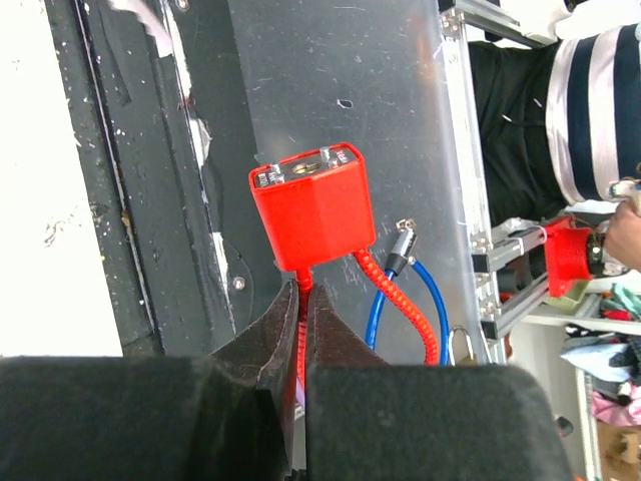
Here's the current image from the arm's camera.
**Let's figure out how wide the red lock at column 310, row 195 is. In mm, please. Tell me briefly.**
In reality, the red lock at column 310, row 195 is 32 mm wide.

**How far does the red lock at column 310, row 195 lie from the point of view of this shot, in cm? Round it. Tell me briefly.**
From the lens, the red lock at column 310, row 195 is about 11 cm away.

